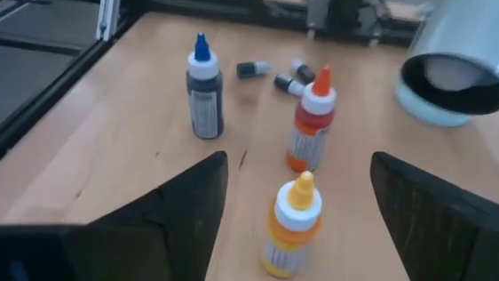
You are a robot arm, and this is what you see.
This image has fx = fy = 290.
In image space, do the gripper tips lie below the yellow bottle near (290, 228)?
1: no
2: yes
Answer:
1
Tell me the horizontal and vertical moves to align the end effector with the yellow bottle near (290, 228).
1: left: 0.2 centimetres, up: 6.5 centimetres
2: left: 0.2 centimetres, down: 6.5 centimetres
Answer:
2
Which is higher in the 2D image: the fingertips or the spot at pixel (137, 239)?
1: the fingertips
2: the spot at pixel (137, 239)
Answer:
1
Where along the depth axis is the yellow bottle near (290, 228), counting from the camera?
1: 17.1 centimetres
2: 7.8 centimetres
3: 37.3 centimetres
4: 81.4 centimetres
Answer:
1
